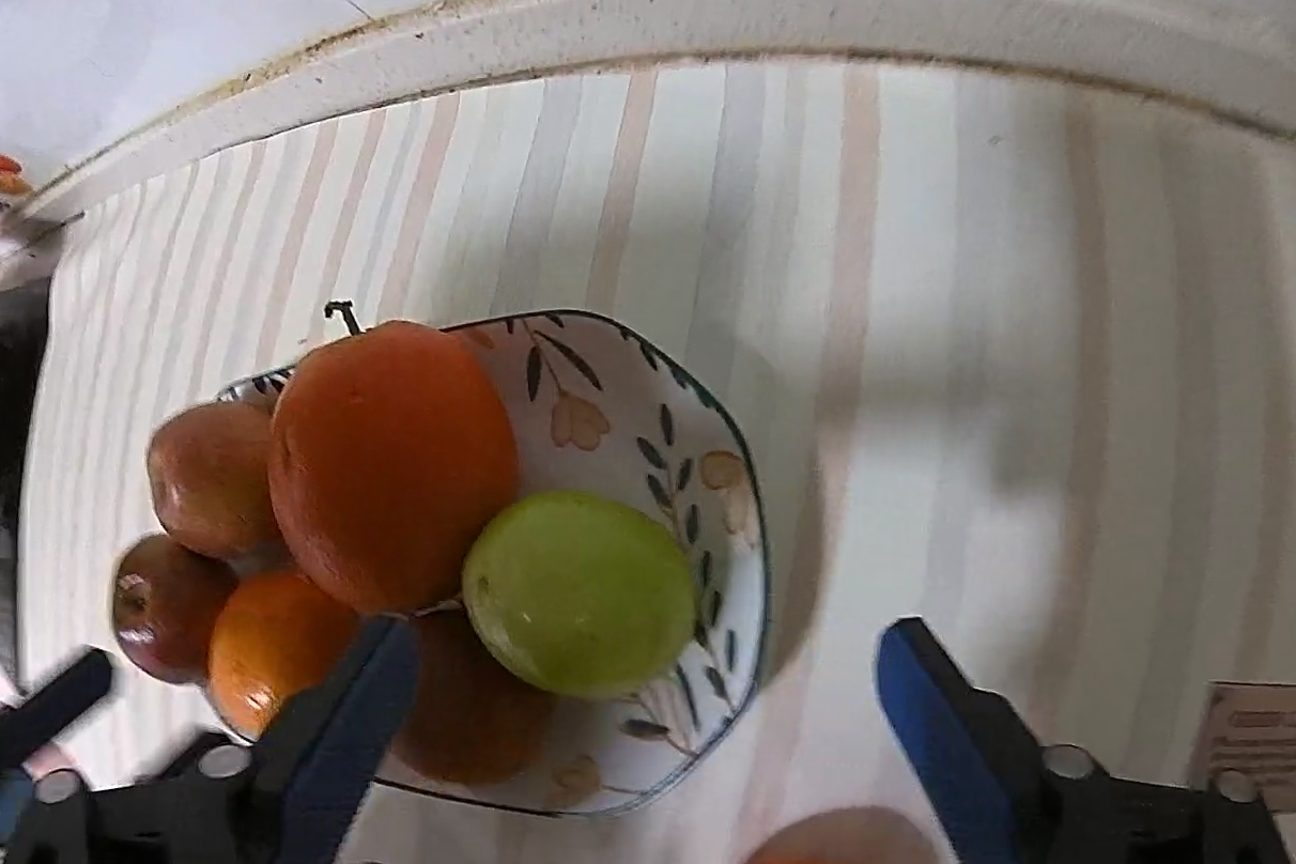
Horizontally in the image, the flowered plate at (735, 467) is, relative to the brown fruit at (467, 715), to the right.
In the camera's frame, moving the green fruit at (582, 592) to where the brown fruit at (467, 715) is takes 3.4 centimeters left, 4.0 centimeters down and 1.7 centimeters forward.
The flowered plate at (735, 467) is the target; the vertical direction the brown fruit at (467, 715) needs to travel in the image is up.
